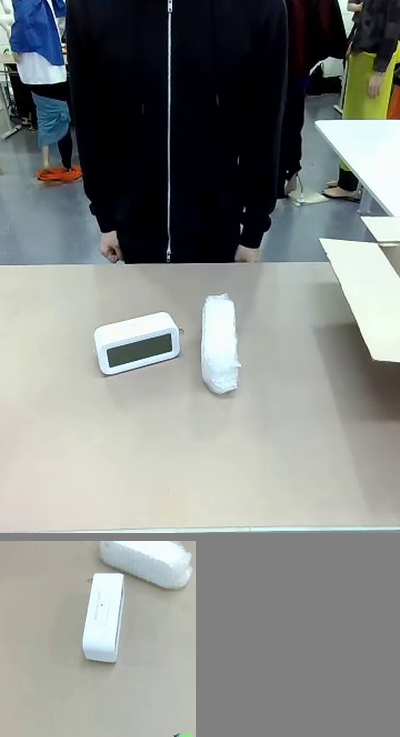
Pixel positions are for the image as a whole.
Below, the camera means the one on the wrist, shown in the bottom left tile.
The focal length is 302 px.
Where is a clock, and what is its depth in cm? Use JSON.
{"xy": [103, 617], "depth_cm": 43.8}
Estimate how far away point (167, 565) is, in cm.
45.5
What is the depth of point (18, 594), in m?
0.554
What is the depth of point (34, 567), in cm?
57.1
